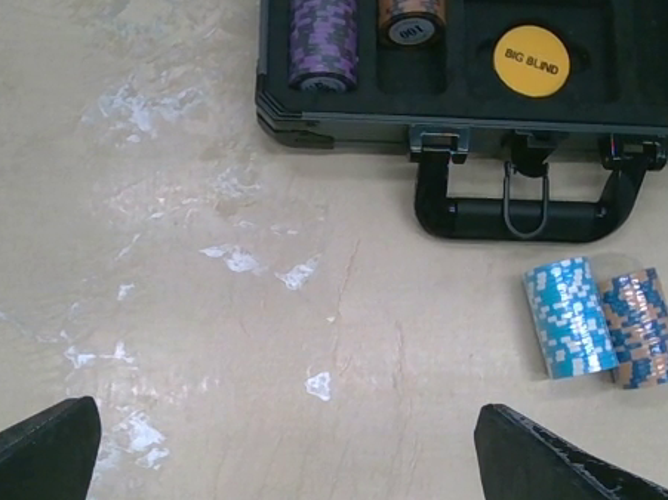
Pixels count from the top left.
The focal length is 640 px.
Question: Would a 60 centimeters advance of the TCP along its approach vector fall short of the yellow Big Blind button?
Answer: no

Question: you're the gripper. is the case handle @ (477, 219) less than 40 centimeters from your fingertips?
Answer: yes

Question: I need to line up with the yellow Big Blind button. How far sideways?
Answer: right: 13.8 centimeters

